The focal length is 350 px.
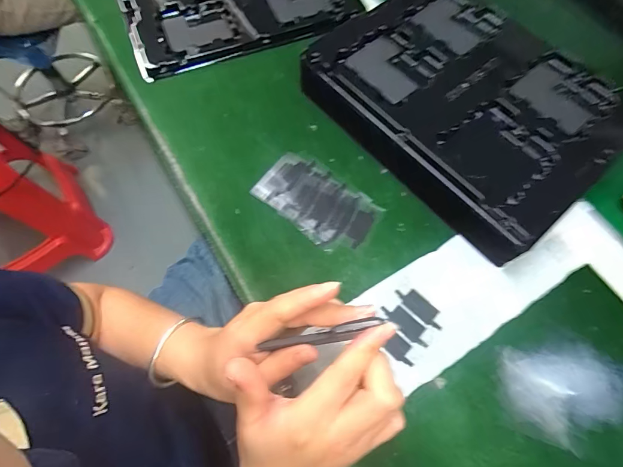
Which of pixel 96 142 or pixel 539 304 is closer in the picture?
pixel 539 304

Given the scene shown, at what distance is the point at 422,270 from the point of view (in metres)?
0.334

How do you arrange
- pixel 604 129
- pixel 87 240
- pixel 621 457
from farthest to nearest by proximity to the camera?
pixel 87 240
pixel 604 129
pixel 621 457

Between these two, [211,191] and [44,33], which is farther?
[44,33]

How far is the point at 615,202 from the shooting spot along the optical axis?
1.217 ft

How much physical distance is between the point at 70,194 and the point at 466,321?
1.258m

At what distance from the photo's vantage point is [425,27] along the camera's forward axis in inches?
15.28

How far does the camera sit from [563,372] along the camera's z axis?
0.976 ft

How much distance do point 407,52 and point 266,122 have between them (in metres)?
0.171

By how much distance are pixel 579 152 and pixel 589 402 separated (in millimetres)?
219

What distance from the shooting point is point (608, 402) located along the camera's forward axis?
11.31 inches

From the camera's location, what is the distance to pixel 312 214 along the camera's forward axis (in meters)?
0.356

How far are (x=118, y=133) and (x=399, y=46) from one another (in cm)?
124.2

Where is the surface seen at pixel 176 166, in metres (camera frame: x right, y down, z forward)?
(-0.144, -0.071, 0.380)

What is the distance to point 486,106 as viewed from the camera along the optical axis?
1.118 feet

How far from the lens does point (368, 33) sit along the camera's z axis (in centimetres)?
38.9

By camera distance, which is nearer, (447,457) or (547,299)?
(447,457)

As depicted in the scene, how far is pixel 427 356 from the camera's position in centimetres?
30.5

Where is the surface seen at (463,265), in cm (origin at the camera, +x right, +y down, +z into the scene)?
(14.7, 3.1, 33.6)

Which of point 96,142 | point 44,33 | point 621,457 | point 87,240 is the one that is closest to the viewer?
point 621,457

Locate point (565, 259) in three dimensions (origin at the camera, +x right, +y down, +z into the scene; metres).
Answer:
(0.251, 0.026, 0.340)

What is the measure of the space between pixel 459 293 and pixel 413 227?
3.03 inches

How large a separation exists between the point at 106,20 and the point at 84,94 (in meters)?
0.938
